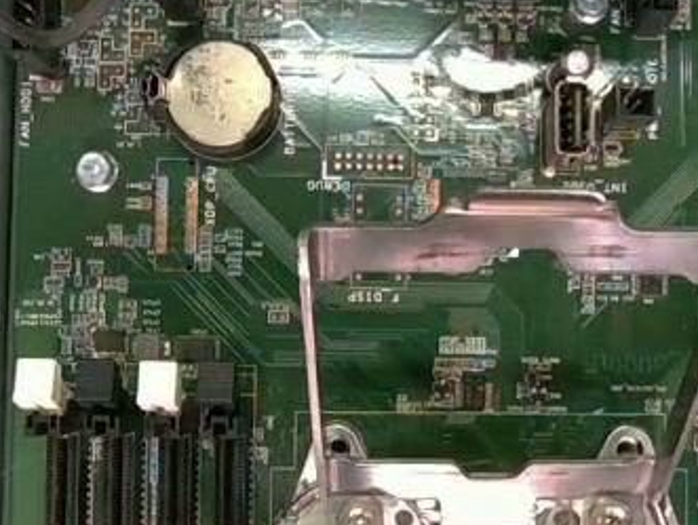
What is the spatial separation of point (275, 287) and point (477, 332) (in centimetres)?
4.0

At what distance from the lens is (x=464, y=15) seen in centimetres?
16.6

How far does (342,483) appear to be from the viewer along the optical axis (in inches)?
6.07

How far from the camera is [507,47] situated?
0.541 feet

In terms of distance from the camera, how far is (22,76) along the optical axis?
0.17 meters

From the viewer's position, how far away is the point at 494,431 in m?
0.16

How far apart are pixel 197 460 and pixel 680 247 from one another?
0.10 metres

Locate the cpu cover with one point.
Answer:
(524, 237)

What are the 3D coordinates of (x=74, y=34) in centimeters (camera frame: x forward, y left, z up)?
(15.4, 4.8, 4.0)

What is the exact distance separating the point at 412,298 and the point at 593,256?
0.117 ft

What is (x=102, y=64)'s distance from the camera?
169mm

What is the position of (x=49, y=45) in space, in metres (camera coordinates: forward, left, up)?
(0.155, 0.052, 0.038)

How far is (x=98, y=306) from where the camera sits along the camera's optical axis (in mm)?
163

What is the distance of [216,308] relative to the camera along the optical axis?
6.38 inches

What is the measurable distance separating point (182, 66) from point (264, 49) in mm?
16
